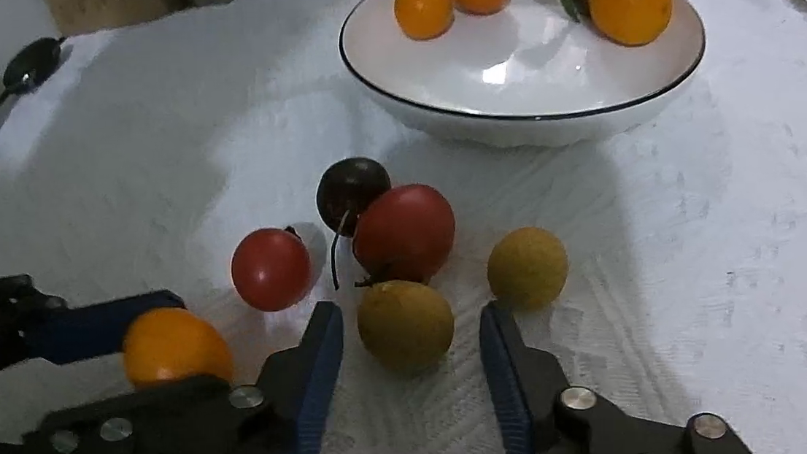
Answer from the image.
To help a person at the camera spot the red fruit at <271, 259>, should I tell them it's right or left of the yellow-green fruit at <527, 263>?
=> left
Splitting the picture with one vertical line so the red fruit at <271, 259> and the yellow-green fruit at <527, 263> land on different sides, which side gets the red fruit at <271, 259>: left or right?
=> left
